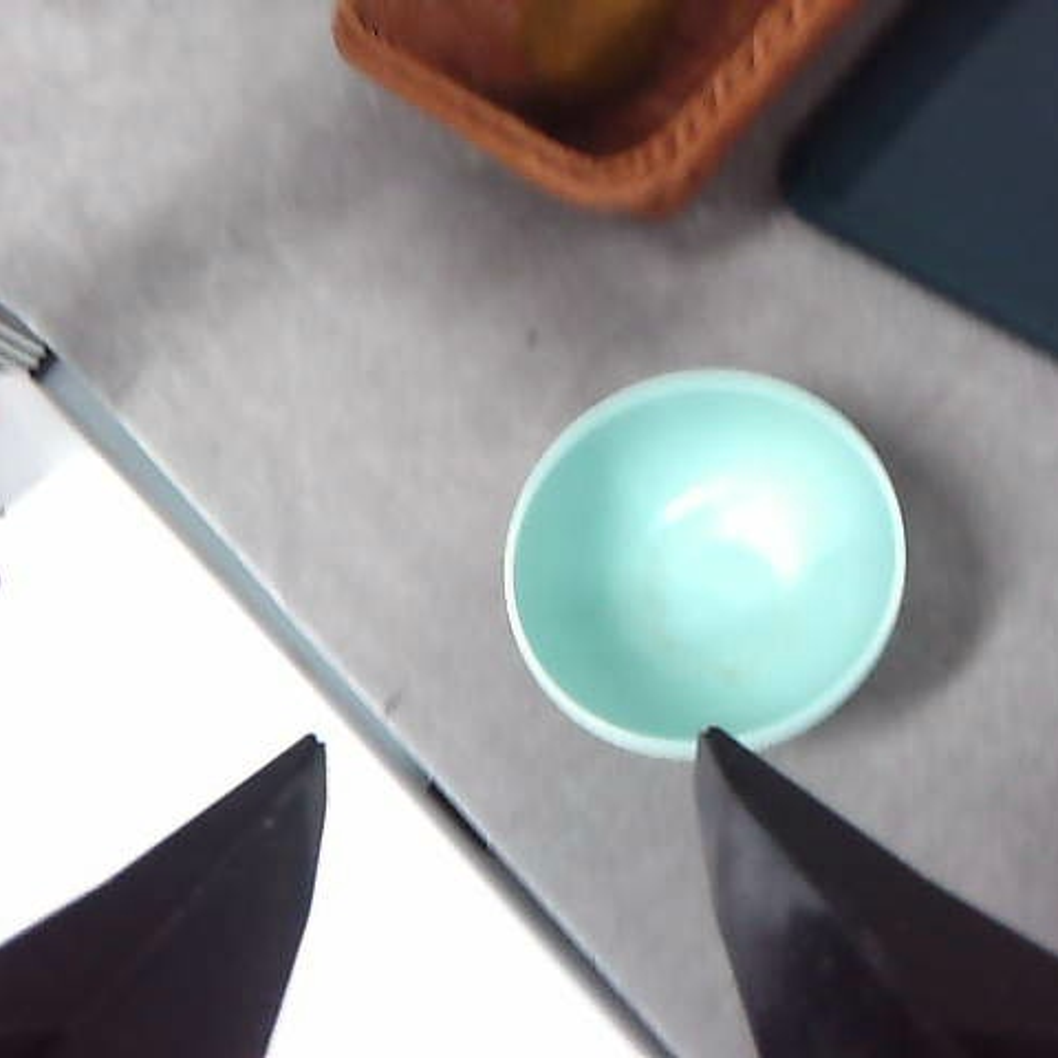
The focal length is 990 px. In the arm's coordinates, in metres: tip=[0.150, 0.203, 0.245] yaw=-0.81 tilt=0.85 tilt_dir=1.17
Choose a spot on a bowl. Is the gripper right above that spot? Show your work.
Bowl: pixel (706, 549)
Spot straight below the gripper: (794, 873)
Offset right in the image ≈ -0.017 m
Offset up in the image ≈ 0.106 m
Image right, in the arm's axes = (cos(yaw), sin(yaw)) = (cos(-0.81), sin(-0.81)) = (0.689, -0.724)
Image up, in the arm's axes = (-sin(yaw), cos(yaw)) = (0.724, 0.689)
Move = offset right × image right + offset up × image up = -0.017 × (0.689, -0.724) + 0.106 × (0.724, 0.689) = (0.065, 0.085) m
Target = tip + move = (0.150, 0.203) + (0.065, 0.085) = (0.215, 0.288) m
Length of the move = √(0.065² + 0.085²) = 0.107 m
Lined up (within 0.02 m)? 0.107 ≥ 0.02, so no
